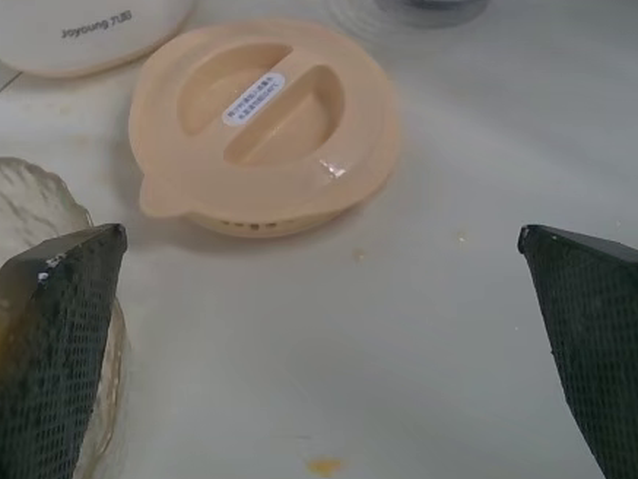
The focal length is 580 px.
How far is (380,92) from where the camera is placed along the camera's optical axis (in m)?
0.28

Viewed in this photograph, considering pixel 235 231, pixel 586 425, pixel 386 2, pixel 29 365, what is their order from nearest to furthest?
1. pixel 29 365
2. pixel 586 425
3. pixel 235 231
4. pixel 386 2

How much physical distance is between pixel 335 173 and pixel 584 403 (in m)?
0.19

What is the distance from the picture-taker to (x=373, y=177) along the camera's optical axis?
26.2 cm

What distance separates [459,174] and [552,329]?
0.20 m

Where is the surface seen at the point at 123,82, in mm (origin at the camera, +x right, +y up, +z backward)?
(-111, 90, -316)

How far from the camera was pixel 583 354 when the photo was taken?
86mm

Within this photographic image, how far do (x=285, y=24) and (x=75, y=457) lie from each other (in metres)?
0.27

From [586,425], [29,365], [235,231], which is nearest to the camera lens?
[29,365]

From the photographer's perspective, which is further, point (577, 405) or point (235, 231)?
point (235, 231)

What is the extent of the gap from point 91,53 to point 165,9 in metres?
0.05

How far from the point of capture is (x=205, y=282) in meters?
0.26

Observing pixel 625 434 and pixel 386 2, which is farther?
pixel 386 2

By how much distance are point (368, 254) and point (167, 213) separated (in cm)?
9.2

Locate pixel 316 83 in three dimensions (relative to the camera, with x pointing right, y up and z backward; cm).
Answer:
(-0.2, 8.0, -29.1)

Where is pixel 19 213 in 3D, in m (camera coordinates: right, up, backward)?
(-0.113, 0.009, -0.208)

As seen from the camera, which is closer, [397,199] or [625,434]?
[625,434]

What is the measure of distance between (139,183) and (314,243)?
93 mm

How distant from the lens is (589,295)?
0.08m

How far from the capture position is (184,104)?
0.28m

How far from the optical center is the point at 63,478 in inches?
2.78

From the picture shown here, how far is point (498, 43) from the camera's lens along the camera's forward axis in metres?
0.33

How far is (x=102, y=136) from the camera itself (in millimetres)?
298
